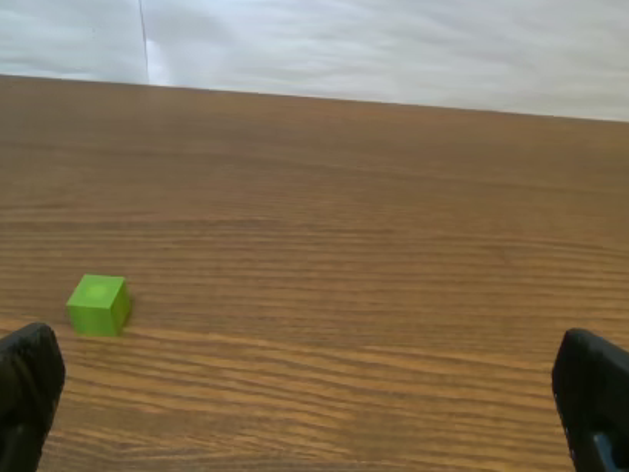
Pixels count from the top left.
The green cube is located 24.3 centimetres from the end effector's fingertips.
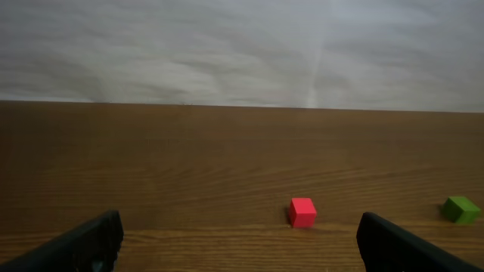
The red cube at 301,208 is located 23.4 centimetres from the end effector's fingertips.
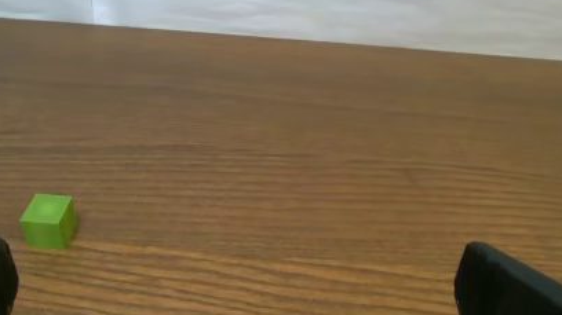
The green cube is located 24.1 centimetres from the end effector's fingertips.
